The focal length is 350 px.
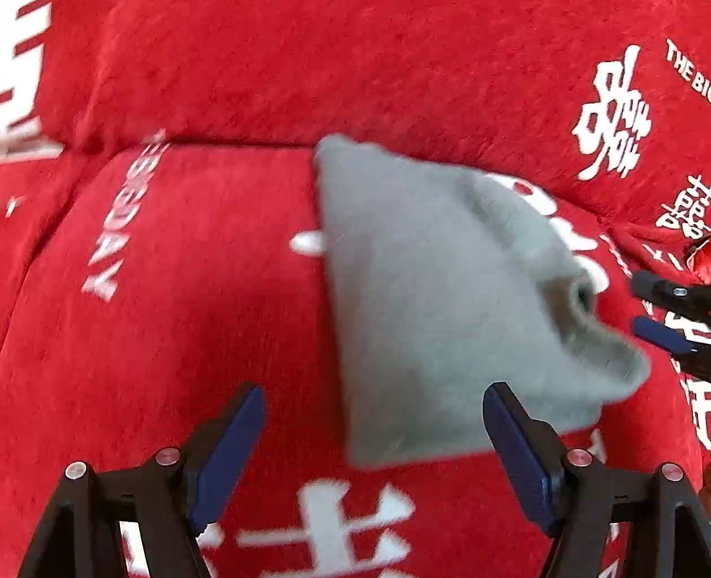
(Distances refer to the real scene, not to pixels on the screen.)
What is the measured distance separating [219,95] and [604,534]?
38.8 cm

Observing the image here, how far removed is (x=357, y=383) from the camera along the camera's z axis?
197mm

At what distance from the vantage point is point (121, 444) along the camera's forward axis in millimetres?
157

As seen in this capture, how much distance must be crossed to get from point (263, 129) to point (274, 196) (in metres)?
0.09

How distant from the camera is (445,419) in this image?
0.18 m

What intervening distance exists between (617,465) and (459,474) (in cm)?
16.2

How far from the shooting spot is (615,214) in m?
0.47

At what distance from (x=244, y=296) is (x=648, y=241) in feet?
2.21

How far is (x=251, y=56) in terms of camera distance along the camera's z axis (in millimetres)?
262

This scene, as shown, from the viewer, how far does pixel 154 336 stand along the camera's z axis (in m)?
0.20

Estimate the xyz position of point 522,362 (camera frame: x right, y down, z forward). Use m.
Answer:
(0.101, 0.045, 0.193)

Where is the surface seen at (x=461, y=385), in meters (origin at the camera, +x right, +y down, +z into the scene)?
(0.059, 0.054, 0.185)

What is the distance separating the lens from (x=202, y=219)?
274 mm

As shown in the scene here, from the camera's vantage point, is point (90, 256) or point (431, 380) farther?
point (90, 256)

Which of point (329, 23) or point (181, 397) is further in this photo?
point (329, 23)

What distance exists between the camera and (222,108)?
0.30 meters

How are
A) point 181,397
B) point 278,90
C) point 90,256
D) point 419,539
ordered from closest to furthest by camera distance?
point 419,539 → point 181,397 → point 90,256 → point 278,90

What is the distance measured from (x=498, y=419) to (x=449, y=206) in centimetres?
20.9

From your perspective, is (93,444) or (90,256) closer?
(93,444)

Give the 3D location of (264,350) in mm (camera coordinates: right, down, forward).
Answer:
(-57, 39, 214)

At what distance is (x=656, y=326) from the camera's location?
0.20m

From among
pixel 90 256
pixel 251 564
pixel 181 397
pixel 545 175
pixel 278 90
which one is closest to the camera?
pixel 251 564

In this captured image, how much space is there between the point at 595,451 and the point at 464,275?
18.4 centimetres
